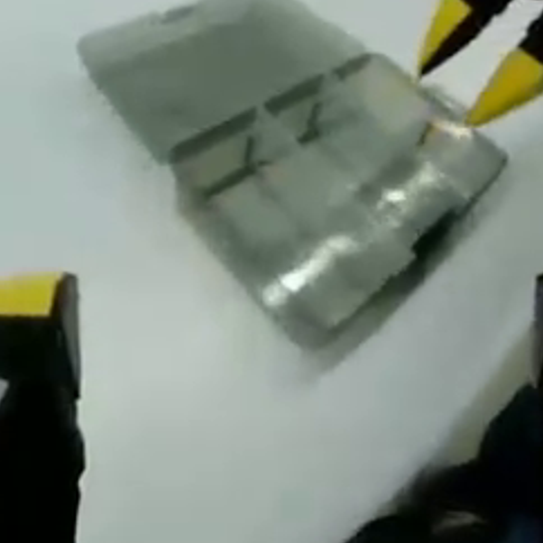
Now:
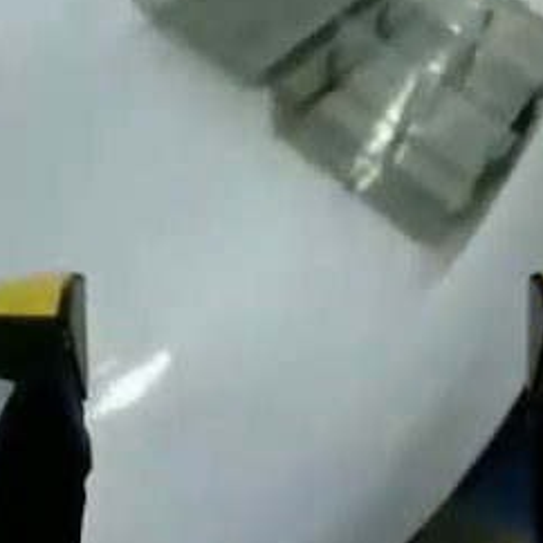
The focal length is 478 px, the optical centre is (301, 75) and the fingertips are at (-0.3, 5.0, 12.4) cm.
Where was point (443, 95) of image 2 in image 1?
[357, 202]
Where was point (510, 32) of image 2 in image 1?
[444, 148]
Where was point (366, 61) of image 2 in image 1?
[281, 157]
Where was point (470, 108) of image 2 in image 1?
[381, 220]
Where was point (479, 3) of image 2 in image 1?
[420, 114]
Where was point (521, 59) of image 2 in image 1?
[449, 177]
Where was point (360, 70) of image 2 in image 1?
[274, 164]
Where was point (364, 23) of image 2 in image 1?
[287, 118]
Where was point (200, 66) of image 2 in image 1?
[122, 131]
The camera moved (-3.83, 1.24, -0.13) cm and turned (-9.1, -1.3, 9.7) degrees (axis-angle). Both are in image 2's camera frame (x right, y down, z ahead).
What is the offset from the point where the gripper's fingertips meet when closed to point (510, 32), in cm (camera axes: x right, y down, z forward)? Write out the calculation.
In image 1: (444, 148)
Lens distortion: too large to triangulate
Depth by eye ≈ 29.9 cm
Right of the camera ≈ 14.1 cm
Down from the camera ≈ -2.9 cm
Offset = (right, down, depth) - fingertips = (14.1, -2.9, 29.9) - (-0.3, 5.0, 12.4) = (14.4, -7.9, 17.5) cm
Is that point where the fingertips would close? no
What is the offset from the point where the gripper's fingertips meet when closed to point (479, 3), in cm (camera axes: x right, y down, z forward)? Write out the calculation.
In image 1: (420, 114)
Lens distortion: too large to triangulate
Depth by eye ≈ 30.5 cm
Right of the camera ≈ 12.0 cm
Down from the camera ≈ -4.8 cm
Offset = (right, down, depth) - fingertips = (12.0, -4.8, 30.5) - (-0.3, 5.0, 12.4) = (12.3, -9.8, 18.1) cm
Is that point where the fingertips would close? no
